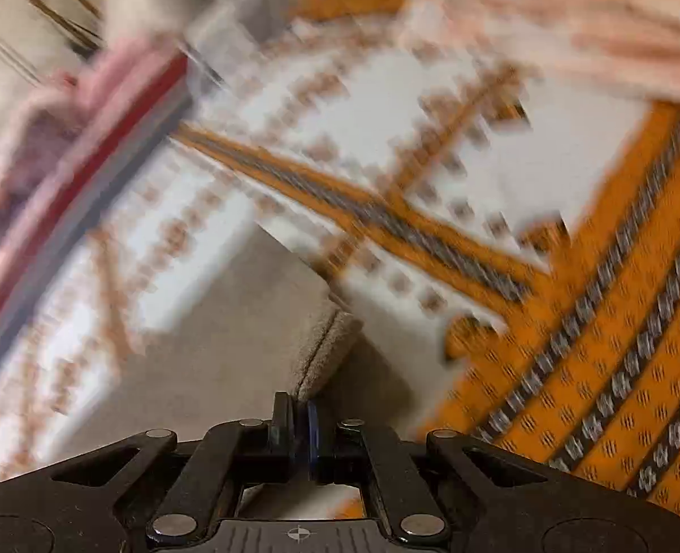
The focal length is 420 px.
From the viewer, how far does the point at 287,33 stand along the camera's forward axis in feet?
2.04

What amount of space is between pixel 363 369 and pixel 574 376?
9.3 cm

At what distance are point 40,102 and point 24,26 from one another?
2.62 m

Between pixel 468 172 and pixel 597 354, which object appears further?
pixel 468 172

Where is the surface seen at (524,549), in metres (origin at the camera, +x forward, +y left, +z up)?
(0.047, -0.028, -0.038)

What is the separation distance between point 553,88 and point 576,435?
0.20 meters

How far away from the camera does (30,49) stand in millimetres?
2426

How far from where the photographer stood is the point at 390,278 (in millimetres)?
210

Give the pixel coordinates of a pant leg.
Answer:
[327,345]

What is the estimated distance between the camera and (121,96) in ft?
3.44

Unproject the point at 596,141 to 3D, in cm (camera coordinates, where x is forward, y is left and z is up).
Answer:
(18.3, -13.4, 7.1)

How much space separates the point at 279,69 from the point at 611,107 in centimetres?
43.4

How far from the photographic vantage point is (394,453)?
0.262 feet

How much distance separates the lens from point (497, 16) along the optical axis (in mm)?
267

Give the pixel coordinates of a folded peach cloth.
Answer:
(581, 6)

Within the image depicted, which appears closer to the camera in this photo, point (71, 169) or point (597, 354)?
point (597, 354)

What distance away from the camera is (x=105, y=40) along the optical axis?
2.15 metres

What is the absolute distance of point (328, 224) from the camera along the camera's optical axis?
0.26 metres

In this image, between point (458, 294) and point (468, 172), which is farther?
point (468, 172)
